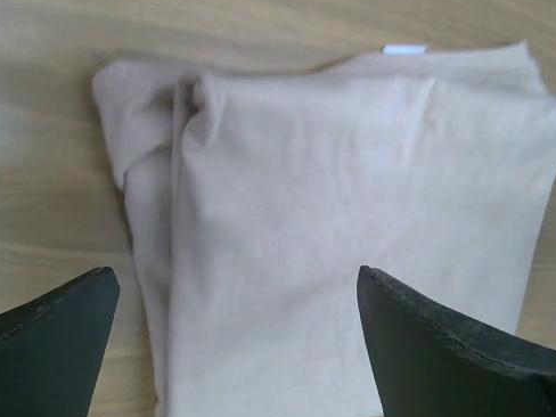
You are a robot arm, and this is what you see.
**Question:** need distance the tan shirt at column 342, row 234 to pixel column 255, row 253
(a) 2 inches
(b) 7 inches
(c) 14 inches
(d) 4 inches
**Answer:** a

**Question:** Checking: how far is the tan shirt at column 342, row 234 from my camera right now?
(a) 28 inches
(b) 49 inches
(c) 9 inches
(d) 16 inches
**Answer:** c

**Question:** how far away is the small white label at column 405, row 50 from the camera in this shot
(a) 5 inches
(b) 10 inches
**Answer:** b

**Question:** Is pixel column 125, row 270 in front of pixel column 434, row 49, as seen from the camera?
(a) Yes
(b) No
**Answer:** a

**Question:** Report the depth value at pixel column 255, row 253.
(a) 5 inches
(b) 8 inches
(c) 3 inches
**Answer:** b

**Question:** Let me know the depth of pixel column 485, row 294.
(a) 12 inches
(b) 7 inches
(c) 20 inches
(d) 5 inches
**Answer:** a

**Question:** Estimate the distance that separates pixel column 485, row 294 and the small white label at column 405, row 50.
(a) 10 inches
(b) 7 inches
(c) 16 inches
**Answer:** b

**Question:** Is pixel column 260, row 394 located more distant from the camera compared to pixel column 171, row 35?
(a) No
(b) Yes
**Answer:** b

